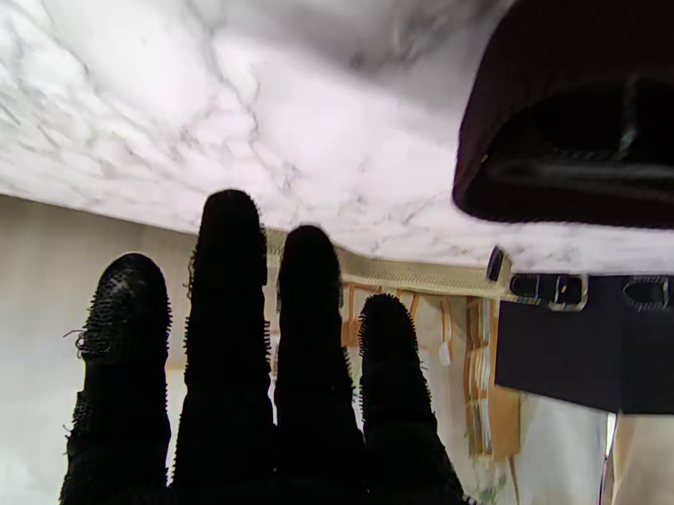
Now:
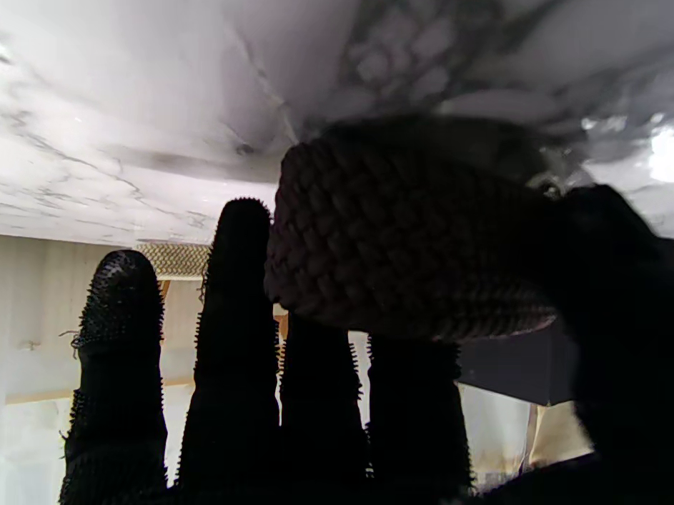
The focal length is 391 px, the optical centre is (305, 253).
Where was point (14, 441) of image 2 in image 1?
hidden
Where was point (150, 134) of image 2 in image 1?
[295, 45]
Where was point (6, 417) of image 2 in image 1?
hidden
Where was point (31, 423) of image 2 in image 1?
hidden
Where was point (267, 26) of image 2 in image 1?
out of view
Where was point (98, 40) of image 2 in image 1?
out of view
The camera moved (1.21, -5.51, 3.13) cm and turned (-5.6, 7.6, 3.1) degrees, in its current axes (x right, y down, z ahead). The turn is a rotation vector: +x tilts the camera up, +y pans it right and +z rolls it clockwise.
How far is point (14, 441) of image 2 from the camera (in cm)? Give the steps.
In image 1: hidden, so can't triangulate
Estimated depth: about 42.0 cm
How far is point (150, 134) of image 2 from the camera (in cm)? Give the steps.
In image 1: (295, 45)
Lens distortion: small
Without the rotation = (295, 45) rotated by (5.6, -7.6, -3.1) degrees = (227, -8)
Disparity in y = -8 - 134 = -142 px
Pixels from centre = -8 - 253 = -261 px
Depth = (focal length * move down - pixels from centre * move ahead) / disparity = (391 * (-5.51) - (-261) * 3.13) / (-142) = (-2154.41 - (-816.93)) / (-142) = -1337.48 / (-142) = 9.4 cm
